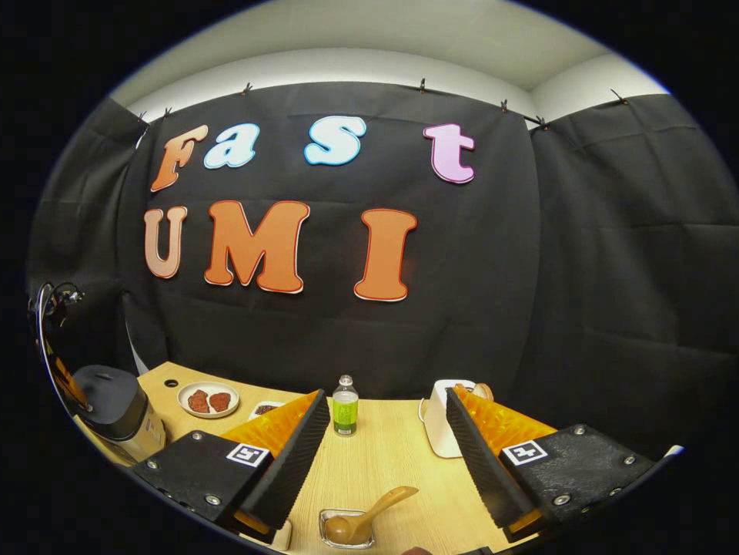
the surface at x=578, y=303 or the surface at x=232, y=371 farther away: the surface at x=232, y=371
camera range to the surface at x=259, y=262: 72.7cm
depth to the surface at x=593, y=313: 52.5cm
